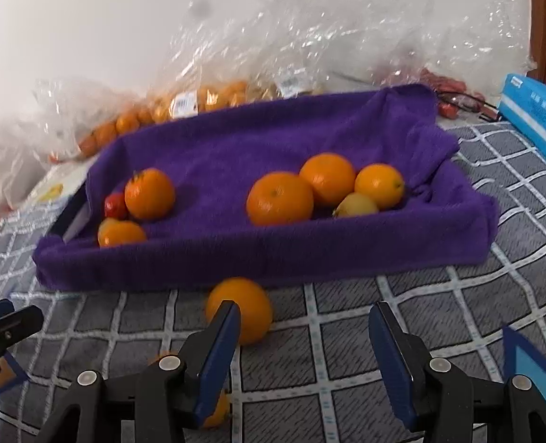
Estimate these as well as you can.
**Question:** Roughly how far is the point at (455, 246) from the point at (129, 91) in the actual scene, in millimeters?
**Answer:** 564 millimeters

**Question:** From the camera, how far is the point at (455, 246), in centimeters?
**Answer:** 14.1 centimeters

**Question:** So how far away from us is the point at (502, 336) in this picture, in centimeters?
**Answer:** 10.7 centimeters

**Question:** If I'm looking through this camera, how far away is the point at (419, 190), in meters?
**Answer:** 0.190 meters

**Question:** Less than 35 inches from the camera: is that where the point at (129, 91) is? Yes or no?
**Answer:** yes

